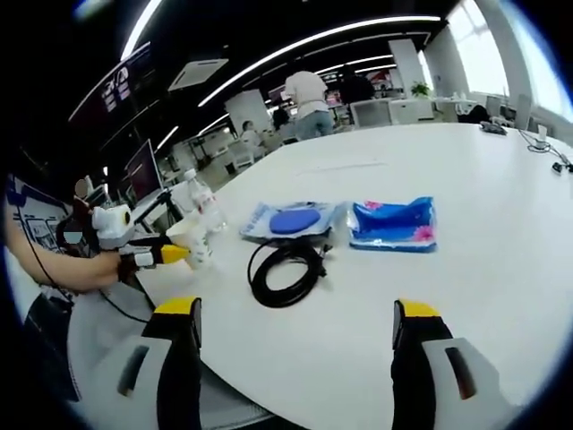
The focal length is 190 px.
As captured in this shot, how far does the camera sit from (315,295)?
0.22m

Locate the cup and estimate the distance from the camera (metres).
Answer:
[193, 242], 0.276 metres

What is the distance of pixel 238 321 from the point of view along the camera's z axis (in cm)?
22.1

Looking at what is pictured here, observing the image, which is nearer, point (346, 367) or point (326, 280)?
point (346, 367)

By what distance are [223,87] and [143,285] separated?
16.942ft

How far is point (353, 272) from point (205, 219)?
1.266ft

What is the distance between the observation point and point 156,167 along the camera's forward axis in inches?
24.05

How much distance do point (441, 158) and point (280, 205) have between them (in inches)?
18.43

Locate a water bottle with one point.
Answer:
[204,204]

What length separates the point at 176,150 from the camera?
14.936ft

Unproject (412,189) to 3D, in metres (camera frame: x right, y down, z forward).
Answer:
(0.240, -0.059, 0.331)

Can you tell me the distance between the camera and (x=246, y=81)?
4.63 m

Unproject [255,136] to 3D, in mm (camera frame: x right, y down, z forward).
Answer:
(-721, -1508, 3212)

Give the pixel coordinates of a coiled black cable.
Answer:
[286, 269]

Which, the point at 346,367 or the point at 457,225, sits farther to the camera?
the point at 457,225

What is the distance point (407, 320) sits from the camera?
73 millimetres

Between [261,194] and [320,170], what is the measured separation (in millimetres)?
199

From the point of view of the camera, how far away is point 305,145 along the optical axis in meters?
1.02

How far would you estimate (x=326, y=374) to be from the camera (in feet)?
0.44

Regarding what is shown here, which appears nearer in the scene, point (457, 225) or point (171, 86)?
point (457, 225)
